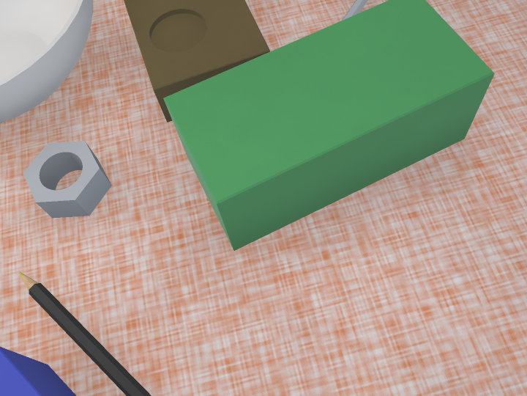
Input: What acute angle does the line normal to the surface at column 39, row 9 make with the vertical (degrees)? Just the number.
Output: 38
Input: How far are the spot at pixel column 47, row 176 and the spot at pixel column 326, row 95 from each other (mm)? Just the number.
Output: 167
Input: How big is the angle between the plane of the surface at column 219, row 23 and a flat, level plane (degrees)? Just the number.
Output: 0
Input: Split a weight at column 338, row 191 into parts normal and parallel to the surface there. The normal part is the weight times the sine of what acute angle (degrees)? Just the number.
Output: 0
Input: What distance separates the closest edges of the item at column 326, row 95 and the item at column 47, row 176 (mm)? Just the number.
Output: 48
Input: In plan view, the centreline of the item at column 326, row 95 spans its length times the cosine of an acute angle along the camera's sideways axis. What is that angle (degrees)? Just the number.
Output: 26
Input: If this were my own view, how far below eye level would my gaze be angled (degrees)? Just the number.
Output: 62
